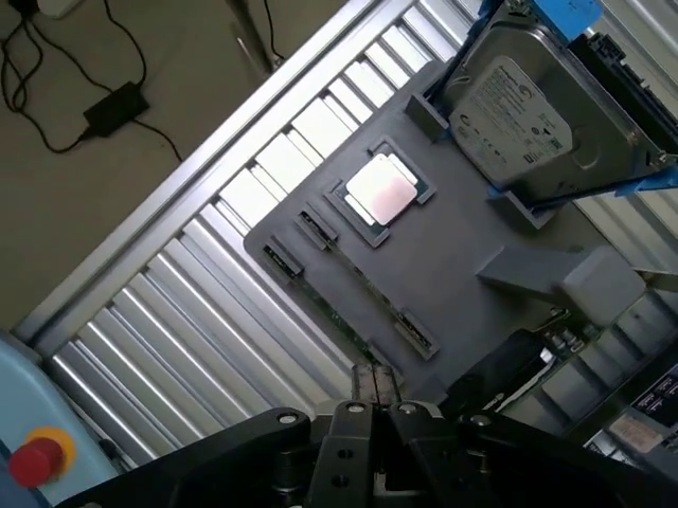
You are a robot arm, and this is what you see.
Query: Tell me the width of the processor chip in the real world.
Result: Around 39 millimetres
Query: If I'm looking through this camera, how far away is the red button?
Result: Around 275 millimetres
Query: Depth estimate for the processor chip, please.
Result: Around 305 millimetres
